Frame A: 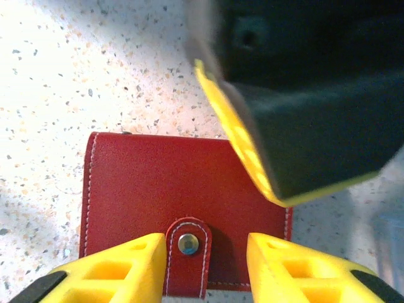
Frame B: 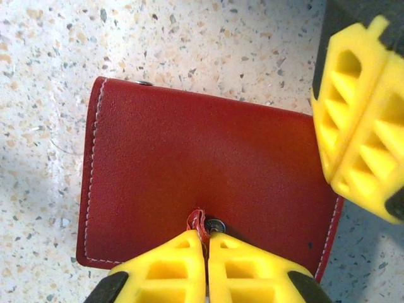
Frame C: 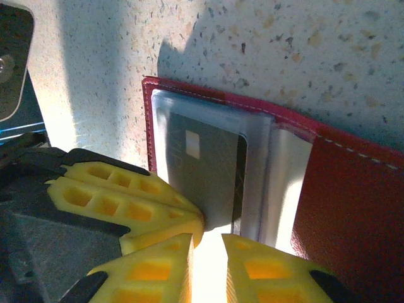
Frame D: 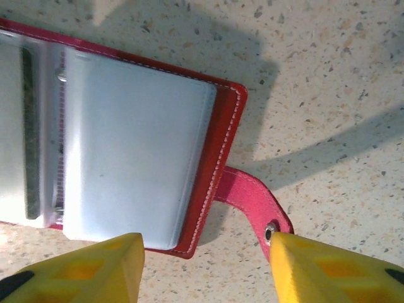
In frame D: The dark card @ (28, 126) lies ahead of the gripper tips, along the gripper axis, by 33 millimeters.
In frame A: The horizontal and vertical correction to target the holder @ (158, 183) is 23 millimeters left and 6 millimeters up.
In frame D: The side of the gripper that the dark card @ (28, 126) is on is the left.
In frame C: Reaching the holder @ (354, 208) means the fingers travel 39 millimeters right, 30 millimeters up and 15 millimeters back.
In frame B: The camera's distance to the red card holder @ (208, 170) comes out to 92 millimeters.
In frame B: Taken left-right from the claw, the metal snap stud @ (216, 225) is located 4 millimeters right.
